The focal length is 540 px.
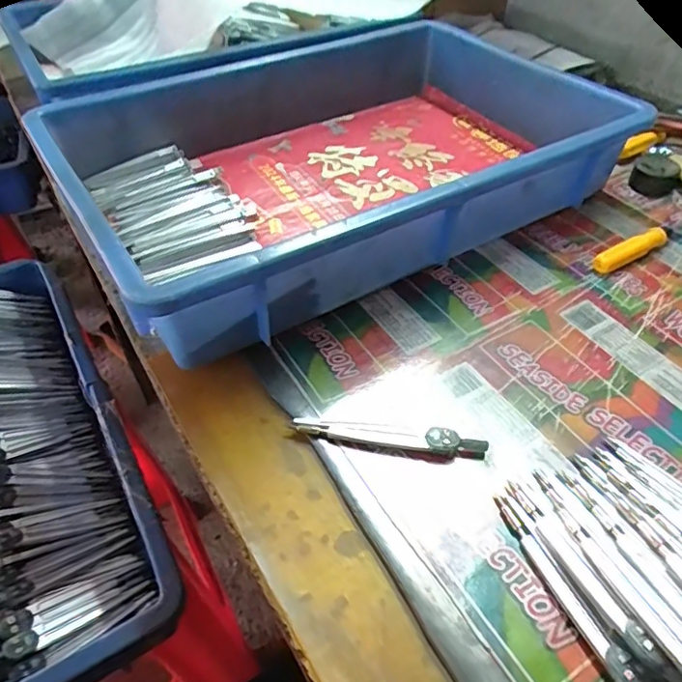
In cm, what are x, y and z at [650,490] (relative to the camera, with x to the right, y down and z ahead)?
(15.7, 7.5, 27.4)

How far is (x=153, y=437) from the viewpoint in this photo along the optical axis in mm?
1075

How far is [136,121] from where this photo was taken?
483mm

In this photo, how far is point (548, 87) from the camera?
501mm

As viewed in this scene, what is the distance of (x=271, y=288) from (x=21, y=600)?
0.27 metres

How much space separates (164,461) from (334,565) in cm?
86.7

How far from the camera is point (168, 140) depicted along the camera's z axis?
1.651 ft

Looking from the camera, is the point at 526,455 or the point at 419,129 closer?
the point at 526,455

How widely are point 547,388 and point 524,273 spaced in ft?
0.36

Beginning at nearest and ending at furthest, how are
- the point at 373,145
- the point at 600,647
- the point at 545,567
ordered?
the point at 600,647, the point at 545,567, the point at 373,145

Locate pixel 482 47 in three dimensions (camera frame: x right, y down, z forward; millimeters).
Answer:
(141, -292, 540)

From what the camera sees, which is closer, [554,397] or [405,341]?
[554,397]

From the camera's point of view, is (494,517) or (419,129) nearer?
(494,517)

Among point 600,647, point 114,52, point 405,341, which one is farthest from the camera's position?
point 114,52

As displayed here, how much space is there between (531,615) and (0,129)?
975 mm

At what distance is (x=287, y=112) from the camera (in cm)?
53.2

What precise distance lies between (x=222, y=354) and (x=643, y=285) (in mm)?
310

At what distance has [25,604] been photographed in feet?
1.17

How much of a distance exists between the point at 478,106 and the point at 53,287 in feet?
1.63

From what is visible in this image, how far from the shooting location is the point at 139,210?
1.496 feet

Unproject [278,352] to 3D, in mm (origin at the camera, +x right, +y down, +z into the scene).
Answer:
(-40, 7, 348)

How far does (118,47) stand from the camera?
0.67m

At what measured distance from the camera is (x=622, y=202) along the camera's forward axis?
480mm
